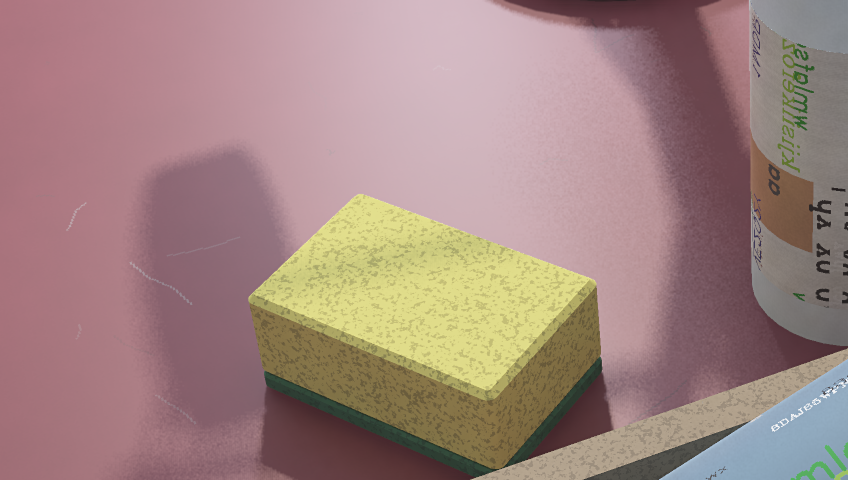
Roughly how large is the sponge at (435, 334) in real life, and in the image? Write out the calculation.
Physical span ≈ 9.8 cm
Endpoints: (280, 267), (578, 397)
Span in pixels = sqrt((578 - 280)^2 + (397 - 267)^2) = 325 px
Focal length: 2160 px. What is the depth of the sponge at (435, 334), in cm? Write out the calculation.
Depth = focal length * physical span / span in pixels = 2160 * 9.8 / 325 = 65.1 cm
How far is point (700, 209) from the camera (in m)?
0.711
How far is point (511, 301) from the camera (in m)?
0.629
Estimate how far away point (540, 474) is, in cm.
46.3
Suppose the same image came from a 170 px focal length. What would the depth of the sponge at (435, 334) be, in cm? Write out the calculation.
Depth = focal length * physical span / span in pixels = 170 * 9.8 / 325 = 5.1 cm
